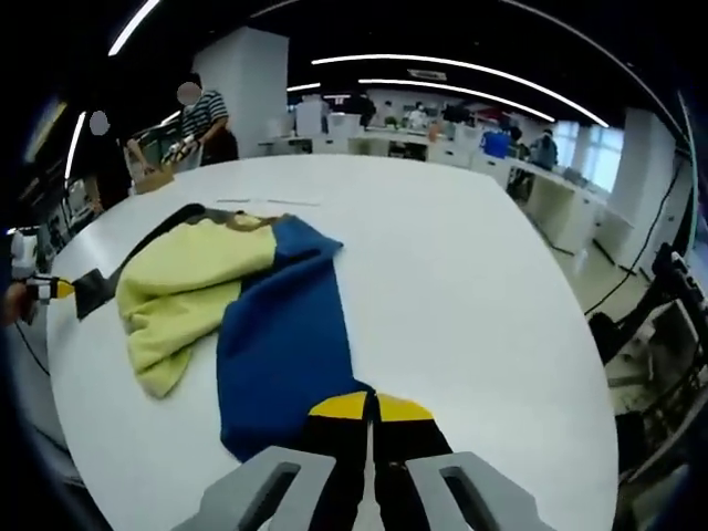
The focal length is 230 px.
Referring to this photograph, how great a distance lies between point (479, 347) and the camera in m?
0.180

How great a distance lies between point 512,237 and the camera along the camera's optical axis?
1.091 ft

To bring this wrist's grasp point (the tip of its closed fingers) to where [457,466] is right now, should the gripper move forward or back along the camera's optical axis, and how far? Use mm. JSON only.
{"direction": "back", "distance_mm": 77}

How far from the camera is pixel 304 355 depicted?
0.162 meters

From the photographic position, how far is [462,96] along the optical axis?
3.543 metres

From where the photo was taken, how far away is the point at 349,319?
0.669ft

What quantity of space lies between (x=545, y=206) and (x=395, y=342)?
2.959 m

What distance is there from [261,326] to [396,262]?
16.1 cm

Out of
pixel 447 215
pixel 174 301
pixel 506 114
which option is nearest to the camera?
pixel 174 301

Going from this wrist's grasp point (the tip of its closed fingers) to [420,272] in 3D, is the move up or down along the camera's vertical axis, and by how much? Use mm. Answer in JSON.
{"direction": "up", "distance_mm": 68}

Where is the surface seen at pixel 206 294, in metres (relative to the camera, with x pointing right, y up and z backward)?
(-0.160, -0.011, -0.199)

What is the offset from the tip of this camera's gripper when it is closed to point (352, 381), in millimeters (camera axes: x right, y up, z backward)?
(-20, -9, -18)

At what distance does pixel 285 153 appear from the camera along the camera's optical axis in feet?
8.037

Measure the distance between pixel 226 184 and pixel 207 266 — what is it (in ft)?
1.567

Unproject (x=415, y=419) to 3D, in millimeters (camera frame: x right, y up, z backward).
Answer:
(20, -54, -81)

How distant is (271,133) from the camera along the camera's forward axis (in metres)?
2.100

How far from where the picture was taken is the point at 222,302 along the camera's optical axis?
201 mm

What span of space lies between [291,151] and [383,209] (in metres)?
2.726

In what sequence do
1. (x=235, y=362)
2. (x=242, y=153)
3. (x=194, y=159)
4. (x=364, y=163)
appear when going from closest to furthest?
(x=235, y=362), (x=364, y=163), (x=194, y=159), (x=242, y=153)

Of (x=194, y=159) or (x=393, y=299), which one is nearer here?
(x=393, y=299)

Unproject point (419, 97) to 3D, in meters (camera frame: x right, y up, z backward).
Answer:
(1.198, 4.094, -3.866)

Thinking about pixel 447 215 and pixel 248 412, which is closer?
pixel 248 412

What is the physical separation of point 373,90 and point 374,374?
5.706 meters

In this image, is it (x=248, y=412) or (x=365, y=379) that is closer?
(x=248, y=412)

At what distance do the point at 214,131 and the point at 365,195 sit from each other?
150.5cm

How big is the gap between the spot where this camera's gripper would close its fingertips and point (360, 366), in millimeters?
45

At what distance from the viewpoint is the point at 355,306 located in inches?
8.48
